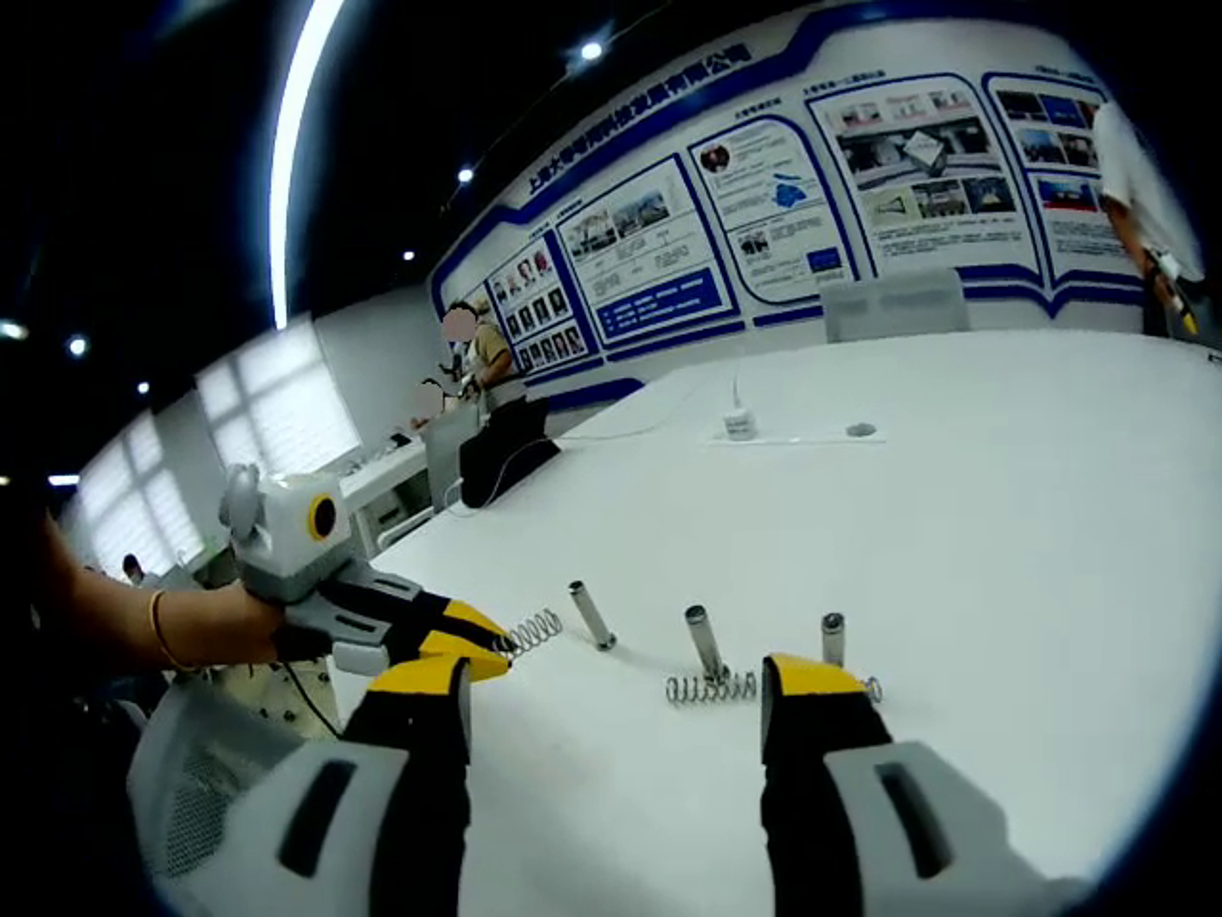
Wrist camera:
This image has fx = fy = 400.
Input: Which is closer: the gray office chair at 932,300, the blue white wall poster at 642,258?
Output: The gray office chair.
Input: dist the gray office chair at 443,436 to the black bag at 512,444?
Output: Close to 84.4 centimeters.
